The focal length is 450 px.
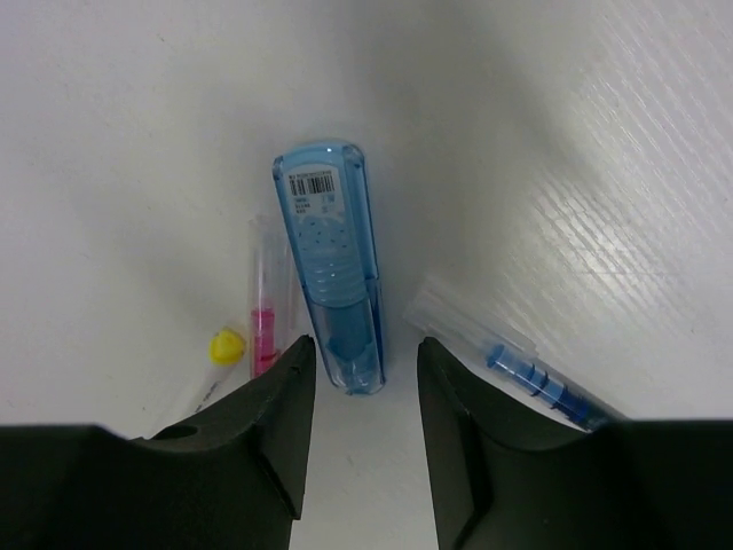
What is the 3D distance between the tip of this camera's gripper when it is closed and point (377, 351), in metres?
0.004

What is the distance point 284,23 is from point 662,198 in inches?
4.52

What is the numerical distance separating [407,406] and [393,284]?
0.155 feet

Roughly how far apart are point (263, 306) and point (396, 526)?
10.8 centimetres

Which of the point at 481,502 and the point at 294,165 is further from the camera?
the point at 294,165

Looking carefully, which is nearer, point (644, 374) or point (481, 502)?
point (481, 502)

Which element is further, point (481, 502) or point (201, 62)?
point (201, 62)

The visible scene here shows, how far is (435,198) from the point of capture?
5.27 inches

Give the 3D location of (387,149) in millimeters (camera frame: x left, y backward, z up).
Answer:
(-4, -132, 38)

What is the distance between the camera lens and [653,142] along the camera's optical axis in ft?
0.38

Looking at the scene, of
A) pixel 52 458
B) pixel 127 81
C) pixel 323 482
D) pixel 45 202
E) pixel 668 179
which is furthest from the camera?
pixel 323 482

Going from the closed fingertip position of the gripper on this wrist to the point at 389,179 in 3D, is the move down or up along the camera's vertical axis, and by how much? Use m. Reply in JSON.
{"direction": "up", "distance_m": 0.052}

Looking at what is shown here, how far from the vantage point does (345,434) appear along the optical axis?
0.568 feet

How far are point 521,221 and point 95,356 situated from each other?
0.17 metres

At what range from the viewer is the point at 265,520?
0.08 m

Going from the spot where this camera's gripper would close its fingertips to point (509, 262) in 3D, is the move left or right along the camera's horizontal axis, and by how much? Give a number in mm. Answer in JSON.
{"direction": "right", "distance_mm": 43}

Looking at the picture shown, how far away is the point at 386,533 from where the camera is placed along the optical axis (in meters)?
0.19

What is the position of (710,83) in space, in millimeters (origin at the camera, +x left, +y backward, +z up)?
(-83, -110, 49)

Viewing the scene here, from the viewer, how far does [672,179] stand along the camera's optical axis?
11.9 cm

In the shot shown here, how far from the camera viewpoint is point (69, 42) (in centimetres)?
13.9

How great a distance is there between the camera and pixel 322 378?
165 mm

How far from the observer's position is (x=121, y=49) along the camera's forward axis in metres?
0.14

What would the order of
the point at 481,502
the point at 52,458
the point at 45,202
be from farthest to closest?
the point at 45,202 → the point at 481,502 → the point at 52,458

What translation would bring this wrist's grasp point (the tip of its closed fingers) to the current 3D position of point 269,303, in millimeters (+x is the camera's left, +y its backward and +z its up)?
(34, -7, 14)

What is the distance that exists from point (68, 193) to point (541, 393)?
0.584ft

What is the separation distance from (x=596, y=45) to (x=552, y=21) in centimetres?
1.3

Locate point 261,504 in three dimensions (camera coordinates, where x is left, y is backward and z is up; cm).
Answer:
(1.9, -7.3, -3.7)
